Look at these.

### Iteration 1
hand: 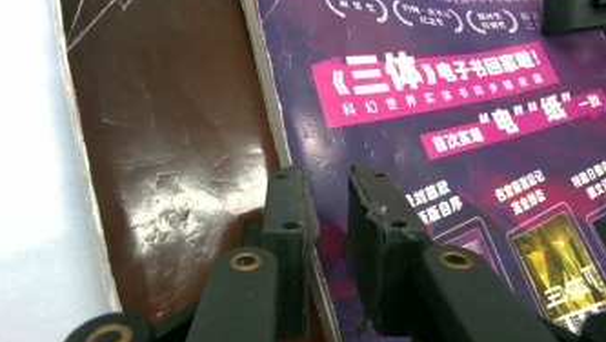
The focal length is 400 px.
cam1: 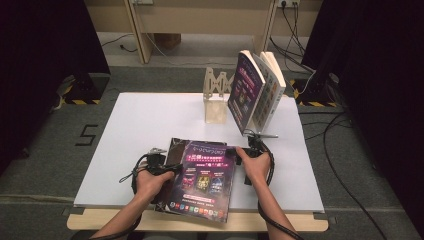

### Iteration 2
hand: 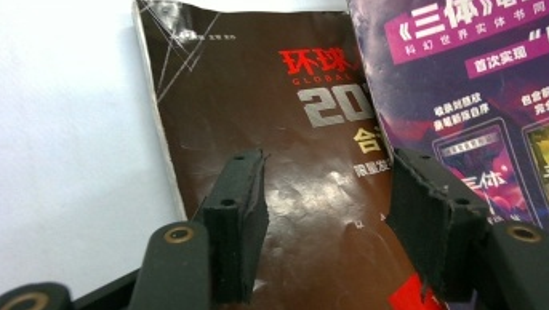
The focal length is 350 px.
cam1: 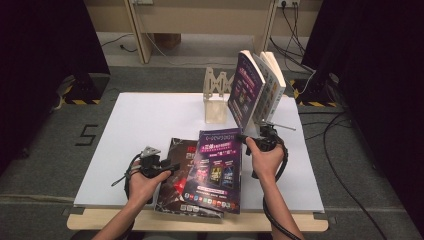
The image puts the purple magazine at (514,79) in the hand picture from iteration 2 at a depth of 15cm.
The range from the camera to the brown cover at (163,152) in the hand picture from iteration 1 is 11cm.
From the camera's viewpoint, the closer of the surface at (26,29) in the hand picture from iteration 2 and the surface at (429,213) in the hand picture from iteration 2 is the surface at (429,213) in the hand picture from iteration 2.
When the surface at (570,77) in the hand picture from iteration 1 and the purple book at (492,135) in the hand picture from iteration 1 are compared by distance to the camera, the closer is the purple book at (492,135) in the hand picture from iteration 1.
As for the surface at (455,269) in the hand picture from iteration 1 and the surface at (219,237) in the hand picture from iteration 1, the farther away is the surface at (219,237) in the hand picture from iteration 1.
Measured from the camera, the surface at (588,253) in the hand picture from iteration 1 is 15cm away.
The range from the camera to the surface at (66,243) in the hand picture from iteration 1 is 9cm.
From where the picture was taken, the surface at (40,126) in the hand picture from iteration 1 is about 10cm away.
